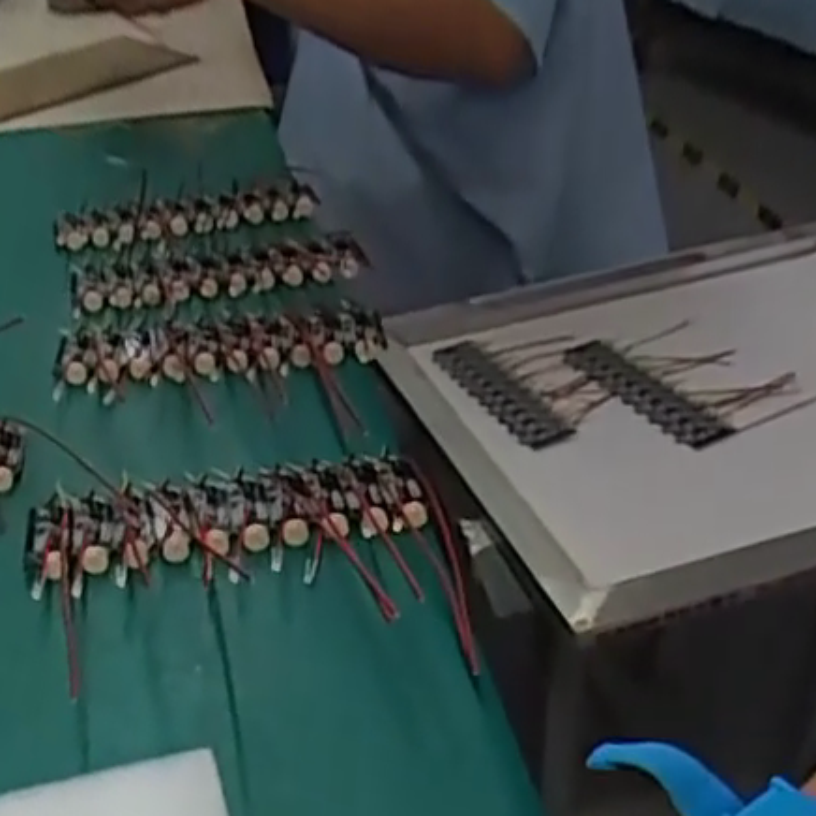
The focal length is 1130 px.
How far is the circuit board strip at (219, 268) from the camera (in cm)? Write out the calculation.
Edge pixels: (70, 294), (365, 255)
True size ≈ 16.9 cm
Size in the image = sqrt((365 - 70)^2 + (294 - 255)^2) = 298 px
Depth = focal length * true size / size in the image = 1130 * 16.9 / 298 = 64.1 cm
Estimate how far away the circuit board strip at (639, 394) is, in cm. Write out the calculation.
Edge pixels: (572, 347), (718, 440)
True size ≈ 15.0 cm
Size in the image = sqrt((718 - 572)^2 + (440 - 347)^2) = 173 px
Depth = focal length * true size / size in the image = 1130 * 15.0 / 173 = 98.0 cm
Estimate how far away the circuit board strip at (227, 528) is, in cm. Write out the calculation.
Edge pixels: (23, 546), (427, 500)
True size ≈ 16.5 cm
Size in the image = sqrt((427 - 23)^2 + (546 - 500)^2) = 407 px
Depth = focal length * true size / size in the image = 1130 * 16.5 / 407 = 45.8 cm
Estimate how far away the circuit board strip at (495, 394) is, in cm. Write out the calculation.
Edge pixels: (447, 346), (556, 442)
True size ≈ 12.7 cm
Size in the image = sqrt((556 - 447)^2 + (442 - 346)^2) = 145 px
Depth = focal length * true size / size in the image = 1130 * 12.7 / 145 = 99.0 cm
